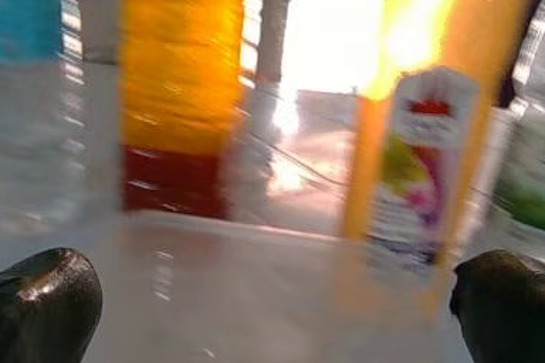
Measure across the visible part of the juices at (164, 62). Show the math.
Physical size: about 5.9 cm
Edges: (119, 62), (240, 62)
Size in pixels = 240 - 119 = 121 px
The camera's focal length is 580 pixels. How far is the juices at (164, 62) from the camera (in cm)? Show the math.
Depth = focal length * physical size / size in pixels = 580 * 5.9 / 121 = 28.3 cm
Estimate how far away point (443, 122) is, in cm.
22.4
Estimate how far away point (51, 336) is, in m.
0.080
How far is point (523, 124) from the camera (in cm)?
26.3
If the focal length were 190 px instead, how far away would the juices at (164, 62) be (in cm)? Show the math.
Depth = focal length * physical size / size in pixels = 190 * 5.9 / 121 = 9.3 cm
